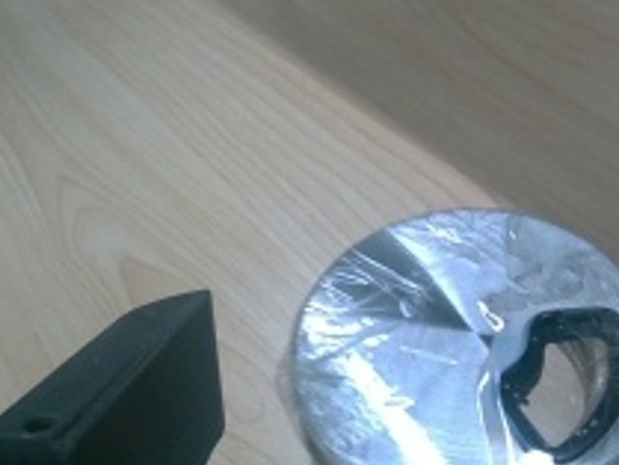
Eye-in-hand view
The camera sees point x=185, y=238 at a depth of 378 millimeters.
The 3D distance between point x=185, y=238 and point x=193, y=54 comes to 212 millimeters.
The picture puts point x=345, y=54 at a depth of 496 millimeters.
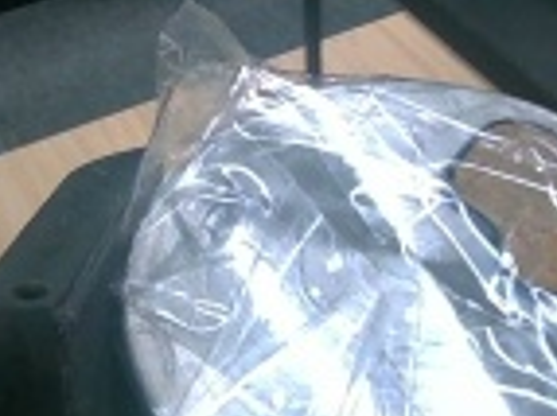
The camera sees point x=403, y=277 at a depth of 76 millimeters.
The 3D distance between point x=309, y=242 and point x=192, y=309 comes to 12 millimeters.
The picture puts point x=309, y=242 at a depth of 79 millimeters.
